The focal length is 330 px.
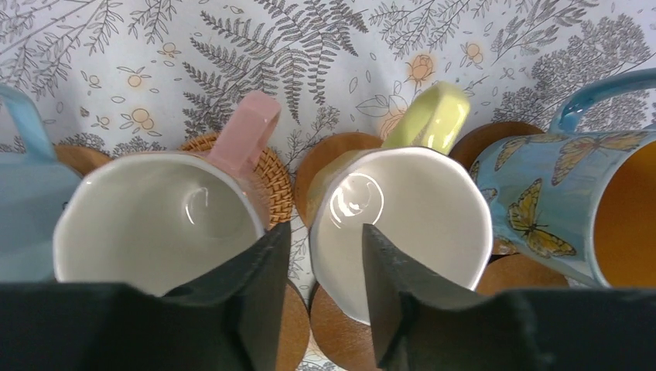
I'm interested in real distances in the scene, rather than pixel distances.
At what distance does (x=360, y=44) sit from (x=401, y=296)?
22.3 centimetres

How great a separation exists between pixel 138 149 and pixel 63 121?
5.2 centimetres

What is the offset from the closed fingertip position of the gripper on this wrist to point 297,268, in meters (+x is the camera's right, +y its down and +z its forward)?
(-0.023, 0.045, 0.116)

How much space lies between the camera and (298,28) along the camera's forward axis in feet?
0.796

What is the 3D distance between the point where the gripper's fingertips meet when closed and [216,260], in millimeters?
107

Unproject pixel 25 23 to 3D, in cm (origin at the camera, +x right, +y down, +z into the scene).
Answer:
(-20.3, -11.0, 22.0)

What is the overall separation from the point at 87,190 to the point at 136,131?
12.5cm

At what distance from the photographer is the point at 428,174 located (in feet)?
0.518

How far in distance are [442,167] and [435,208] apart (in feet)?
0.105

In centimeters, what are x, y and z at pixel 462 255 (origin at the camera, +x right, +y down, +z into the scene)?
(6.3, 3.1, 15.6)

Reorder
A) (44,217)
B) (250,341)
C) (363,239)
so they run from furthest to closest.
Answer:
(44,217) → (363,239) → (250,341)

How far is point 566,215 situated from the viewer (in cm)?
16.0

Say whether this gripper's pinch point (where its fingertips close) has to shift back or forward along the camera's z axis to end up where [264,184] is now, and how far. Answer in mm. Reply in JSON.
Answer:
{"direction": "forward", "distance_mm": 96}

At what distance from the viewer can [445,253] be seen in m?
0.164

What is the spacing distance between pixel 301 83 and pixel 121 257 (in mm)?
165

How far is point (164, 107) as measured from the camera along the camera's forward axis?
0.238 m

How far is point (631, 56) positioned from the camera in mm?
279

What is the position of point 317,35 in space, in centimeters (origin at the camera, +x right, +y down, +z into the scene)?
(-0.9, -11.4, 24.5)

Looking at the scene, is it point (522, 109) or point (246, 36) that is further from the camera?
point (522, 109)

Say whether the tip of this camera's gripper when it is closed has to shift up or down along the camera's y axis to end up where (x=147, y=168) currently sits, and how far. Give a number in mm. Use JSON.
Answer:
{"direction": "up", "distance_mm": 28}

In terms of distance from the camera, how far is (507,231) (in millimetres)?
210

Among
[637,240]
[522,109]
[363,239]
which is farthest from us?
[522,109]

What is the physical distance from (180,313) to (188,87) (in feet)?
0.751

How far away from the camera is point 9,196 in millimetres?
144

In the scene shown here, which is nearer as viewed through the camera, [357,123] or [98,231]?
[98,231]

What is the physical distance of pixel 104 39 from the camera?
0.745ft
